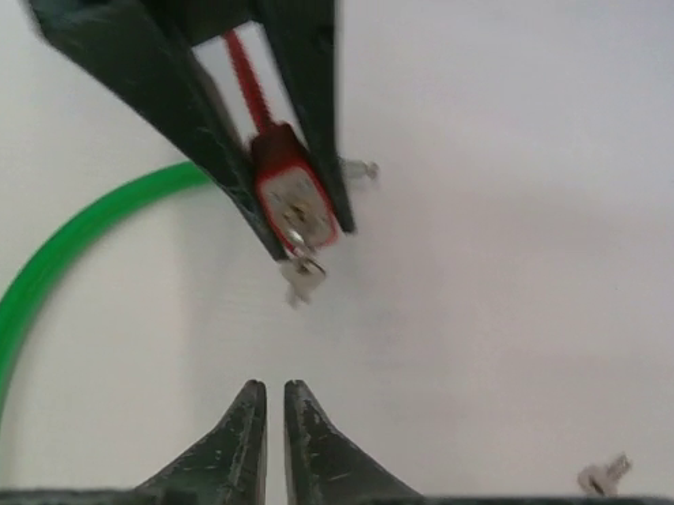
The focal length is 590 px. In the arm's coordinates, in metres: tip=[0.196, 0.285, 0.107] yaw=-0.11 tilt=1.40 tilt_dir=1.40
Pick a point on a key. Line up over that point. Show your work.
Key: pixel (305, 274)
Spot straight below the gripper: (193, 485)
Gap right in the picture ≈ 0.018 m
Gap up in the picture ≈ 0.051 m
Picture right, in the arm's axes = (cos(yaw), sin(yaw)) = (cos(-0.11), sin(-0.11)) = (0.994, -0.110)
Picture up, in the arm's axes = (-sin(yaw), cos(yaw)) = (0.110, 0.994)
Move = gap right × picture right + gap up × picture up = 0.018 × (0.994, -0.110) + 0.051 × (0.110, 0.994) = (0.024, 0.049) m
New position = tip + move = (0.196, 0.285) + (0.024, 0.049) = (0.220, 0.334) m
Distance to move = √(0.024² + 0.049²) = 0.055 m
Already lined up (within 0.02 m)? 0.055 ≥ 0.02, so no
